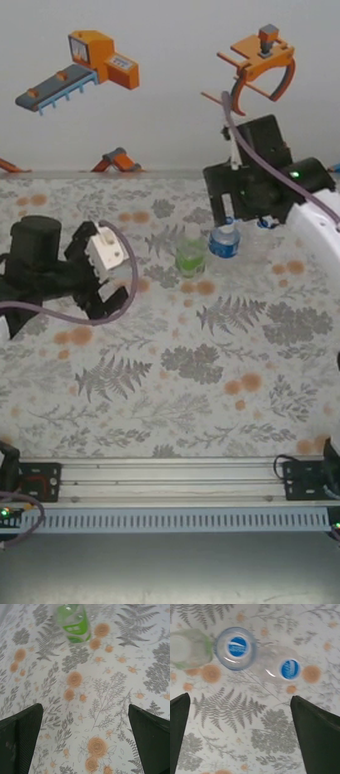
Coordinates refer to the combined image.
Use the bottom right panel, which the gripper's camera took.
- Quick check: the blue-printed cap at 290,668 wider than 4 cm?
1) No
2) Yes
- 1
